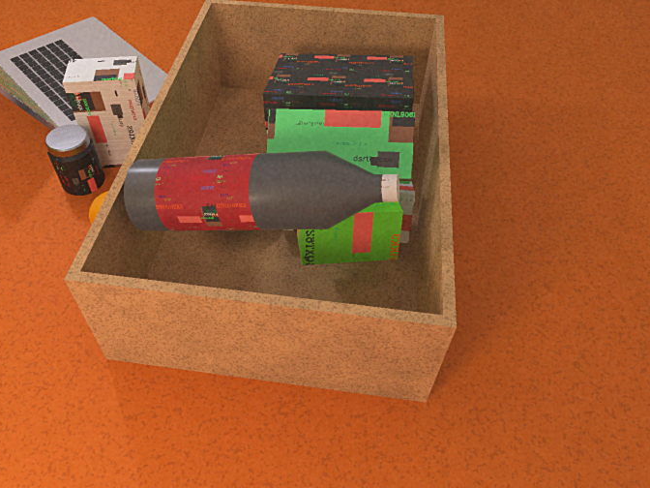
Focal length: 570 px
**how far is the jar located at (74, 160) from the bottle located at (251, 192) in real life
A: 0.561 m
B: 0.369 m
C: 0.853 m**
B: 0.369 m

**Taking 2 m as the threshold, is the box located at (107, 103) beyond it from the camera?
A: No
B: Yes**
A: No

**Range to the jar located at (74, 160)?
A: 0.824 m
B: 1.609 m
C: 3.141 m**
A: 0.824 m

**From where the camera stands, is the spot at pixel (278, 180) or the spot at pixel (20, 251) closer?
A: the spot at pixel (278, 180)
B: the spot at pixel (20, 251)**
A: the spot at pixel (278, 180)

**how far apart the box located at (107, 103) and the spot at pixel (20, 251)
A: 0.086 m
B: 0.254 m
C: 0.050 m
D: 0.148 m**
B: 0.254 m

